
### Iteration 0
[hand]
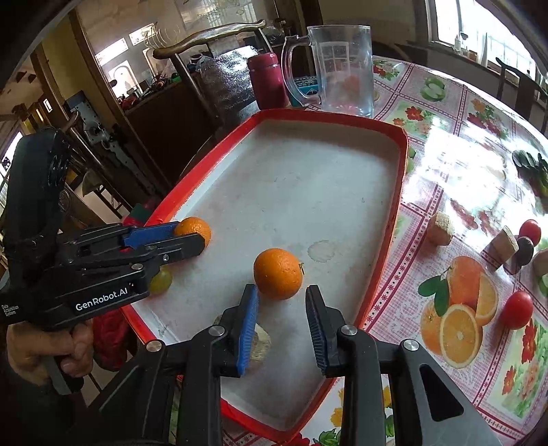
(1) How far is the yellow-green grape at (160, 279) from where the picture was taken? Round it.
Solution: 16 cm
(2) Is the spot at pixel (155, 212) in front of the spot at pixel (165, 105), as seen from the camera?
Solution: Yep
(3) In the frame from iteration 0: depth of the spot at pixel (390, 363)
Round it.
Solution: 6 cm

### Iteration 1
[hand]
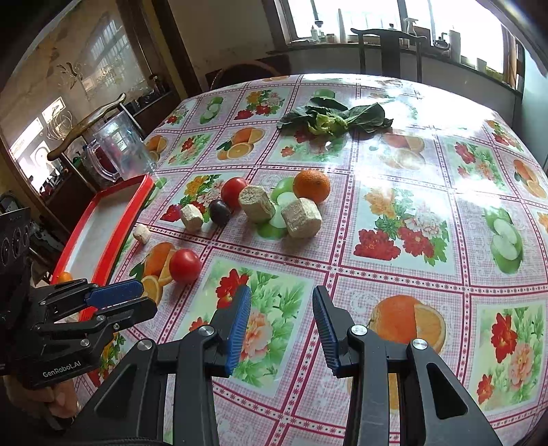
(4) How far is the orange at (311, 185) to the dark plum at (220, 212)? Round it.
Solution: 9 cm
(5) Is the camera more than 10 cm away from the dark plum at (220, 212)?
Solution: Yep
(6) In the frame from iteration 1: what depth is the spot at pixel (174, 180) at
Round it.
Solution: 31 cm
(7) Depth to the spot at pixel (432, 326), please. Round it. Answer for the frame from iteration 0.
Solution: 11 cm

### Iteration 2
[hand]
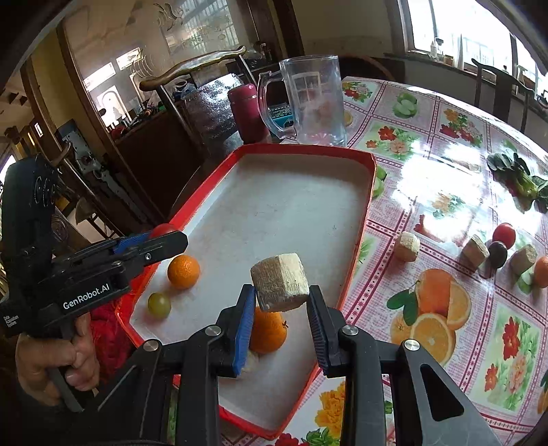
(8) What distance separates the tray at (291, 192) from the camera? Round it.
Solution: 25 cm

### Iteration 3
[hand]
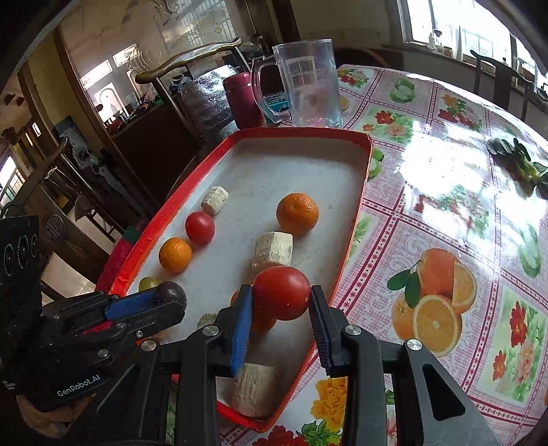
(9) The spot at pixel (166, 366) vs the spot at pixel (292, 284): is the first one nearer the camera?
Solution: Yep
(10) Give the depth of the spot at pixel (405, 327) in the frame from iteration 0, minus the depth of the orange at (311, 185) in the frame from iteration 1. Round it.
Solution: -7 cm
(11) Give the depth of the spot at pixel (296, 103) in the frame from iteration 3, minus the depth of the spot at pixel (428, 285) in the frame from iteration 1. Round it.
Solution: 12 cm
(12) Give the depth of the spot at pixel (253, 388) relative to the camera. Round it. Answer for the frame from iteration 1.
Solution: 12 cm
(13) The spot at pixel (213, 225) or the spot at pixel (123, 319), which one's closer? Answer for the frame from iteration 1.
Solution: The spot at pixel (123, 319)
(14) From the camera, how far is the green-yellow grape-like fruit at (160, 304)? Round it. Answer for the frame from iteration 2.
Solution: 17 cm
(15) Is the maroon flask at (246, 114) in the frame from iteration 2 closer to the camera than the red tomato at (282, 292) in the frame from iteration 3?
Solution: Nope
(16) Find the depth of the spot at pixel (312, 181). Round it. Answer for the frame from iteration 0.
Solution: 20 cm
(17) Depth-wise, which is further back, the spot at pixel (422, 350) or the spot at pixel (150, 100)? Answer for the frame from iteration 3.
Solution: The spot at pixel (150, 100)
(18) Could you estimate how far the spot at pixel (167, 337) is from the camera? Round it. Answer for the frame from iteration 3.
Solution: 16 cm
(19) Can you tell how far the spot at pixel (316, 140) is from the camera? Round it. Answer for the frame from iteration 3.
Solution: 26 cm
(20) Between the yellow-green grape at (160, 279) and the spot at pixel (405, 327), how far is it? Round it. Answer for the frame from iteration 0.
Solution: 19 cm
